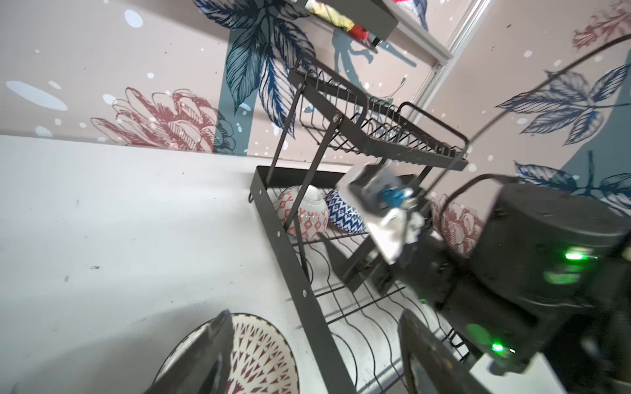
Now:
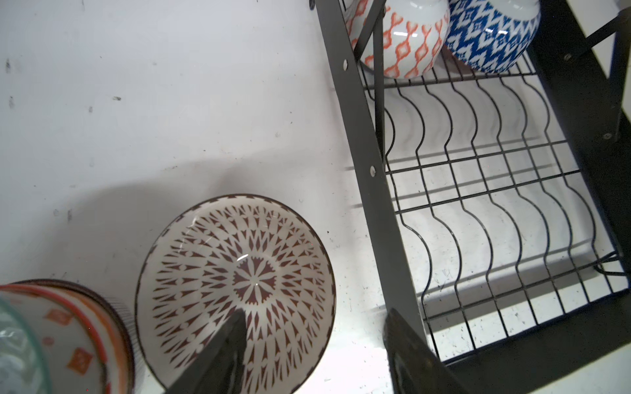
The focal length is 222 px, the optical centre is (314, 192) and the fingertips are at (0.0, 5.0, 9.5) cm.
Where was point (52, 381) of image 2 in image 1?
out of view
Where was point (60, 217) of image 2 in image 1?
out of view
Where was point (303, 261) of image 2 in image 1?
[271, 378]
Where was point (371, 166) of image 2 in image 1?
[303, 290]
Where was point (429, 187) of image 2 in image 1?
[340, 303]
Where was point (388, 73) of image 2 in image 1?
[302, 236]
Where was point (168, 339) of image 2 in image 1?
out of view
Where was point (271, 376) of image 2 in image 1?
out of view
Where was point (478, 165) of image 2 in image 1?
[364, 285]
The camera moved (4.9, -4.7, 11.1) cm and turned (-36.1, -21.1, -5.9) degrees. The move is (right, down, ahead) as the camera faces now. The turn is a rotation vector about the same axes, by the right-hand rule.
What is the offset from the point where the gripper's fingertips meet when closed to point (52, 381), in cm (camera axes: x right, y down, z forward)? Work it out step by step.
Match in image 1: out of view, so can't triangulate
Estimated depth ≈ 8.7 cm
Right of the camera ≈ -10.3 cm
Down from the camera ≈ 7.0 cm
Offset = (right, down, depth) - fingertips = (-10.3, 7.0, 8.7) - (0.0, 5.0, 9.5) = (-10.3, 2.0, -0.8) cm
Between the fingers? no
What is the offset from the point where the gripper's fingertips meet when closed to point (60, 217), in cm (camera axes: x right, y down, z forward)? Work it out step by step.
Match in image 1: out of view, so can't triangulate
Estimated depth ≈ 18.7 cm
Right of the camera = (x - centre x) · depth / focal length = (60 - 314) · 18.7 / 222 = -21.4 cm
Down from the camera = (y - centre y) · depth / focal length = (217 - 192) · 18.7 / 222 = 2.1 cm
Offset = (right, down, depth) - fingertips = (-21.4, 2.1, 18.7) - (0.0, 5.0, 9.5) = (-21.4, -2.9, 9.2) cm
Between the fingers? no
